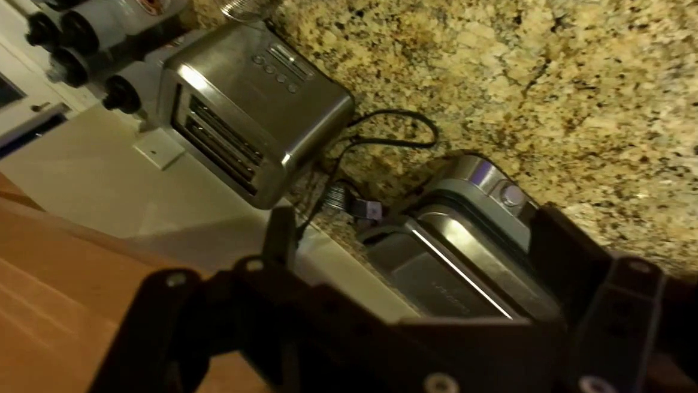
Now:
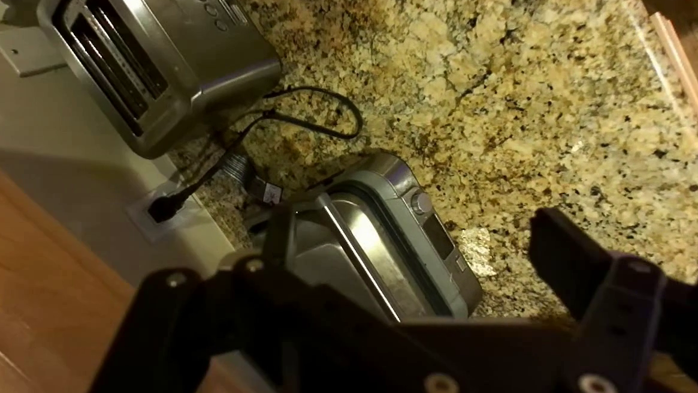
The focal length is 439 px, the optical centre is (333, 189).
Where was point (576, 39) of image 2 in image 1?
[634, 9]
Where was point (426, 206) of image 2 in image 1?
[516, 198]
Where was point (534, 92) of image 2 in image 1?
[602, 69]
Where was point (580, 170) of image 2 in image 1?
[676, 133]
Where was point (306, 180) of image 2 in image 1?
[403, 187]
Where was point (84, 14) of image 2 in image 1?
[190, 115]
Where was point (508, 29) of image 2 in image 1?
[556, 17]
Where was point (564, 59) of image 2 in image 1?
[625, 31]
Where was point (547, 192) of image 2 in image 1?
[645, 160]
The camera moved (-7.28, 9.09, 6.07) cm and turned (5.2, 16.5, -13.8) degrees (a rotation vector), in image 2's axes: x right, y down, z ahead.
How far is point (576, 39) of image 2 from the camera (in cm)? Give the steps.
Same point in image 1: (634, 9)
Lens distortion: small
With the camera's turn undone = (634, 9) rotated by (-5.2, -16.5, 13.8) degrees = (494, 125)
Parallax in y = 125 − 39 = 86 px
Pixels from centre = 125 − 189 = -64 px
Depth = (focal length × move down − pixels from centre × move ahead) ÷ parallax = (439 × 9.09 − (-64) × 6.07) ÷ 86 = (3990.51 − (-388.48)) ÷ 86 = 4378.99 ÷ 86 = 50.9 cm
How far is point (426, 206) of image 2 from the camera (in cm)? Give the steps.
Same point in image 1: (516, 198)
Lens distortion: small
With the camera's turn undone = (516, 198) rotated by (-5.2, -16.5, 13.8) degrees = (371, 262)
Parallax in y = 262 − 206 = 56 px
Pixels from centre = 262 − 189 = 73 px
Depth = (focal length × move down − pixels from centre × move ahead) ÷ parallax = (439 × 9.09 − 73 × 6.07) ÷ 56 = (3990.51 − 443.11) ÷ 56 = 3547.4 ÷ 56 = 63.3 cm
